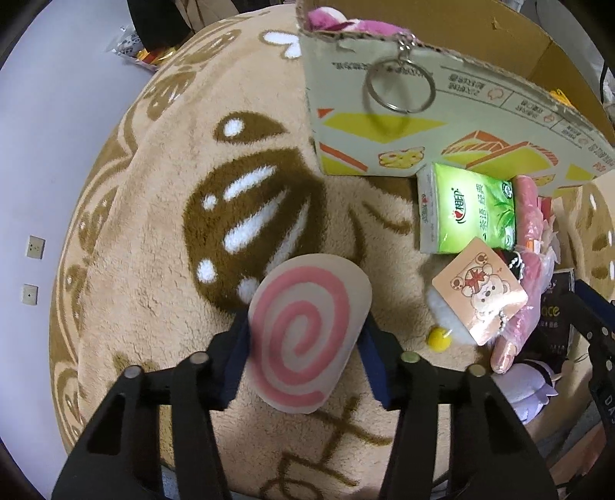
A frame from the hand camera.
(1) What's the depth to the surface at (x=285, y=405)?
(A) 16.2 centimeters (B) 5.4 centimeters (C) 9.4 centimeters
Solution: (C)
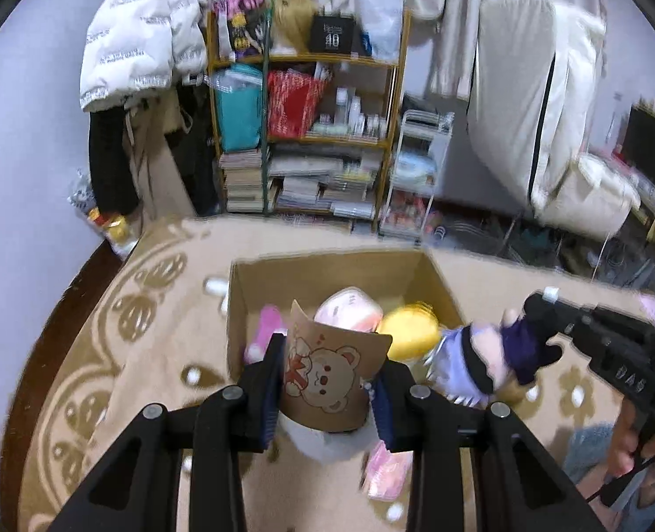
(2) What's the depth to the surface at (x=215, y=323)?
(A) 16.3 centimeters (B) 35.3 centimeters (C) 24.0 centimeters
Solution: (B)
